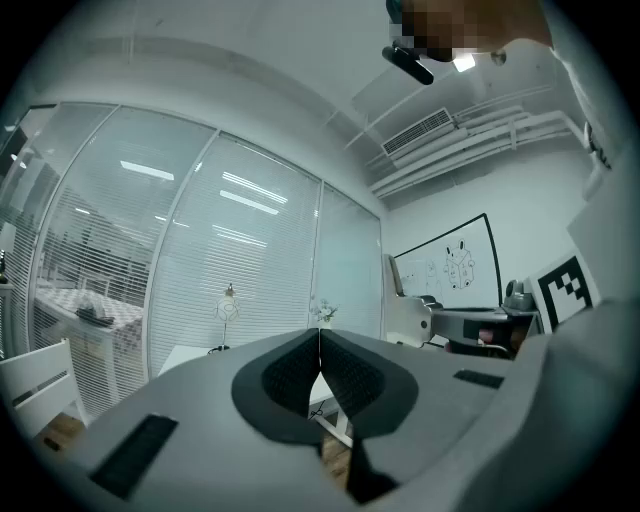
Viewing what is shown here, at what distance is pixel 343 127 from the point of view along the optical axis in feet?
5.889

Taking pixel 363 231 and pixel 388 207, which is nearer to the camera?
pixel 363 231

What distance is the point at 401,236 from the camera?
2.013m

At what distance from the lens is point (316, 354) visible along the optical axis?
97 mm

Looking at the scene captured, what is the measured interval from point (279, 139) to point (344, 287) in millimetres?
1608

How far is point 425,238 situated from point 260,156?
2104 mm

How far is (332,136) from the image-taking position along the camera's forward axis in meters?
1.781

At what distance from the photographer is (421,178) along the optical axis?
1.689 metres

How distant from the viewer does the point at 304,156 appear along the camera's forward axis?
1408 millimetres

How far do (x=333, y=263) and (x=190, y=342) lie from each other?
124.8 cm

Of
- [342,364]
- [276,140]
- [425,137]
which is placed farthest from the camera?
[425,137]

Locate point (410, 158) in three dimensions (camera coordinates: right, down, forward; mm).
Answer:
(1186, -1283, 1610)

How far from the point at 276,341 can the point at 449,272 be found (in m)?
1.455

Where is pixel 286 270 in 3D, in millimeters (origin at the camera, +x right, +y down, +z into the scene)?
(-257, 112, 1127)

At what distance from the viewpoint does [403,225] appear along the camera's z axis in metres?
2.048

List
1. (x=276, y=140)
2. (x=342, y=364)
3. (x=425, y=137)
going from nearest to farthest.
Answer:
1. (x=342, y=364)
2. (x=276, y=140)
3. (x=425, y=137)

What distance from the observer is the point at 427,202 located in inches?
73.55

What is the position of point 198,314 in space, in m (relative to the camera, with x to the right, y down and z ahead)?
(-0.727, 0.351, 0.726)

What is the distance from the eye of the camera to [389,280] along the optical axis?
0.187 metres

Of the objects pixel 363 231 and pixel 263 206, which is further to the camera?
pixel 363 231

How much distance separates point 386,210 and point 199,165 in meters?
2.421

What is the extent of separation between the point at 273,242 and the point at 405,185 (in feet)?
6.423

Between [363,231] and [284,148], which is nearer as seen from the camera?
[284,148]
